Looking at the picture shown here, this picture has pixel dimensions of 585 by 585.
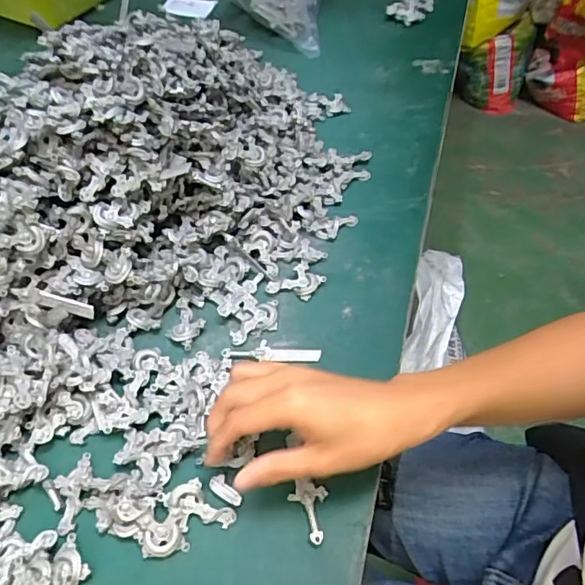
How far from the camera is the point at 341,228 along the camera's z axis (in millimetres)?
506

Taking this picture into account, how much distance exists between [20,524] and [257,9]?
27.99 inches

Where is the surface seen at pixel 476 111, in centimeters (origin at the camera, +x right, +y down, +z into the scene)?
(68.9, -67.6, 196.7)

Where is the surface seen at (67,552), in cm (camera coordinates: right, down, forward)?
(-13.9, 16.0, 32.3)

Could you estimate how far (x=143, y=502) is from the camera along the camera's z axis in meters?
0.337

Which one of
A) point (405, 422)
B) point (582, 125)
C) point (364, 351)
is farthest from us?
point (582, 125)

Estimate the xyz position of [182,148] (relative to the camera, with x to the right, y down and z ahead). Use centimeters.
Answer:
(-9.9, -13.0, 48.1)

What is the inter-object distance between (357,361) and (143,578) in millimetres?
210

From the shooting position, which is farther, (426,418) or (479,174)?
(479,174)

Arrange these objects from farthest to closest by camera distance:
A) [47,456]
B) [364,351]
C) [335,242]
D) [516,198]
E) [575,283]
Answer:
[516,198]
[575,283]
[335,242]
[364,351]
[47,456]

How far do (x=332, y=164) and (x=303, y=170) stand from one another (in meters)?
0.032

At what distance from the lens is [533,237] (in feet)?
5.124

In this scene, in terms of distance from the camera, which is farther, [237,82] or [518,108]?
[518,108]

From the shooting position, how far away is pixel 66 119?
0.400 metres

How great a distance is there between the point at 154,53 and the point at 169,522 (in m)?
0.374

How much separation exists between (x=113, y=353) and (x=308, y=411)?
190 millimetres

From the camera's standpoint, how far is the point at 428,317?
91.8cm

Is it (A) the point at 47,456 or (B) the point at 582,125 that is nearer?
(A) the point at 47,456

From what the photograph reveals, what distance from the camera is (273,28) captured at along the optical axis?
0.747 metres

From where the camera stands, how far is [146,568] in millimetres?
324

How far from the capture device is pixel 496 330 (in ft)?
4.470

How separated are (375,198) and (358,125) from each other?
0.122m

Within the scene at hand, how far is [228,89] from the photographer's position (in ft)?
1.756
